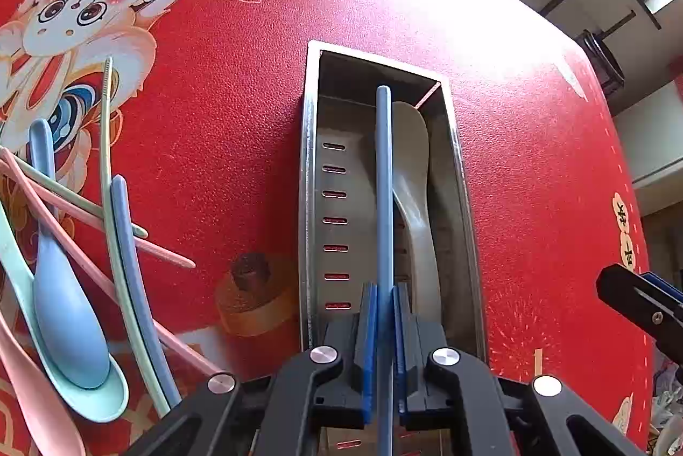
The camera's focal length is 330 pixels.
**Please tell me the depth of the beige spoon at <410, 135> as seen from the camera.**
8.3 inches

